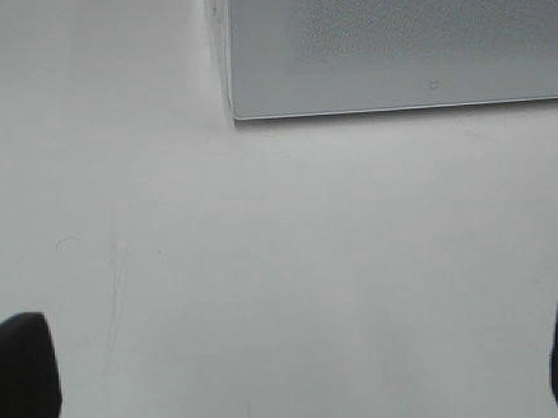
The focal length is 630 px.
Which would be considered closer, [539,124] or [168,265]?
[168,265]

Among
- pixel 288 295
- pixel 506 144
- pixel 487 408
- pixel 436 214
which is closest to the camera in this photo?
pixel 487 408

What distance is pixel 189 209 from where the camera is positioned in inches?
19.44

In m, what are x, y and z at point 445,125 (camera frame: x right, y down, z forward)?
(0.151, -0.076, 0.564)

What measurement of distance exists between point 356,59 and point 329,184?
0.104 m

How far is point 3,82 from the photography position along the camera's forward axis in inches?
23.34

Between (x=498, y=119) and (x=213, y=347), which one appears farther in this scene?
(x=498, y=119)

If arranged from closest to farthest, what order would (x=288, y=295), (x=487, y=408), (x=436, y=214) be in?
(x=487, y=408), (x=288, y=295), (x=436, y=214)

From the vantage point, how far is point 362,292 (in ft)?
1.456

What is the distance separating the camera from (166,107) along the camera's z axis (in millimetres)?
574

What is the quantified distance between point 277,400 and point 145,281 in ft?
0.421

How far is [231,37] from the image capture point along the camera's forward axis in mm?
475

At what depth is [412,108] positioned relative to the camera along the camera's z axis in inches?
22.76

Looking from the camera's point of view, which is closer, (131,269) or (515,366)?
(515,366)

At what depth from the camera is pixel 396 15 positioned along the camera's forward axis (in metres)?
0.483

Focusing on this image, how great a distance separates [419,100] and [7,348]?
49.4 centimetres

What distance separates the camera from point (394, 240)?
47.6 cm

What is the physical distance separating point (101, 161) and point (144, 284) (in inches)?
5.24

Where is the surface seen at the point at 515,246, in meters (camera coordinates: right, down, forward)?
(0.180, 0.029, 0.473)

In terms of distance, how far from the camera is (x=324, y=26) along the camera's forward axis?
47.8cm

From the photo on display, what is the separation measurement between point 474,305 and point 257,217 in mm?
173

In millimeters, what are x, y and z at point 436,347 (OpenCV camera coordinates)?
(105, 92, 417)

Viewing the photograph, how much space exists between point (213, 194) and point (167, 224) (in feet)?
0.149
